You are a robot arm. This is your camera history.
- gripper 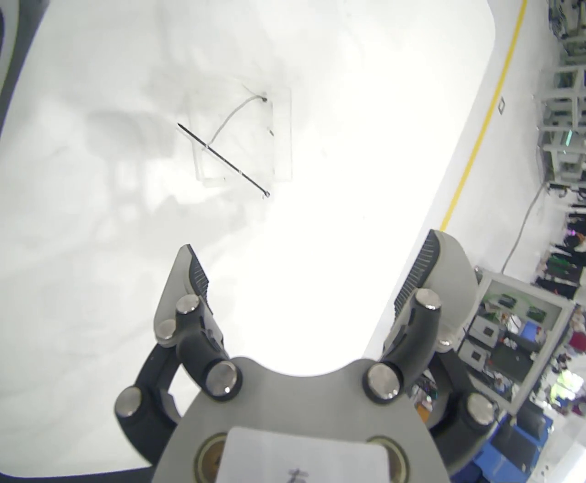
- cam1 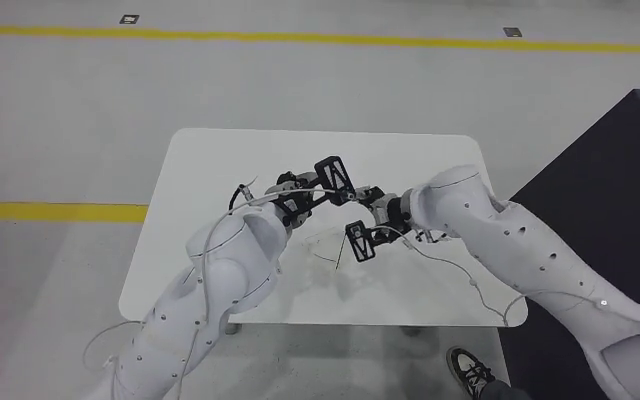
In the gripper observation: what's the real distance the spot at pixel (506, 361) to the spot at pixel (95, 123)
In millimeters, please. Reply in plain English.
Taking depth into account, the spot at pixel (506, 361) and the spot at pixel (95, 123) are 3360 mm apart.
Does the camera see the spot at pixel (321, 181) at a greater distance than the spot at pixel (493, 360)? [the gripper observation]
no
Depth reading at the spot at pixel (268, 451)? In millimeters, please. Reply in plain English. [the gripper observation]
The distance between the camera and the spot at pixel (268, 451) comes out to 46 mm.
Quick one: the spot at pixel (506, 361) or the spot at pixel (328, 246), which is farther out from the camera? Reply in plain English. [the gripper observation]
Ranking the spot at pixel (328, 246) and the spot at pixel (506, 361) by depth, the farther comes out as the spot at pixel (506, 361).
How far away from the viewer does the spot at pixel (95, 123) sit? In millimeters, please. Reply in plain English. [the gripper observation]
The spot at pixel (95, 123) has a depth from the camera of 171 mm.
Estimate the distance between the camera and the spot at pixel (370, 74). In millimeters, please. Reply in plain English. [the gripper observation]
The range from the camera to the spot at pixel (370, 74) is 306 mm.
